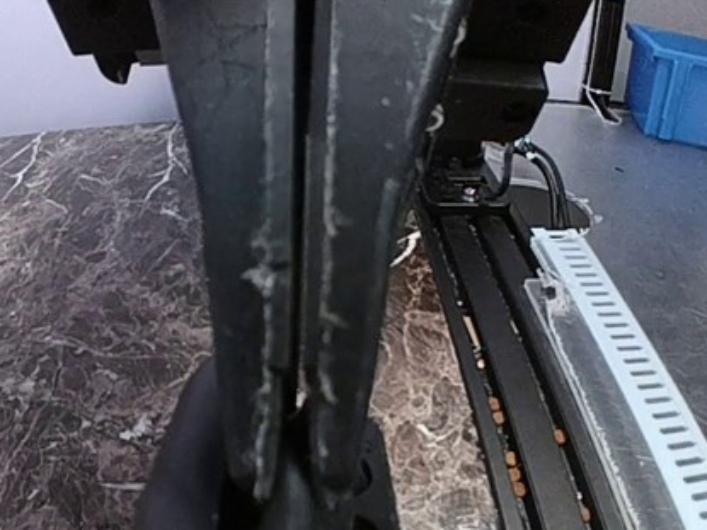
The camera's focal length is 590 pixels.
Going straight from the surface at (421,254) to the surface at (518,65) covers 30.1 cm.
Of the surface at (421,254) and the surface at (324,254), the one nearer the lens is the surface at (324,254).
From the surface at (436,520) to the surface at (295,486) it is 19.6 cm.
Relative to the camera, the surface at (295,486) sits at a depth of 6.4 cm.
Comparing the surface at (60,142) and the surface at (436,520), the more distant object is the surface at (60,142).
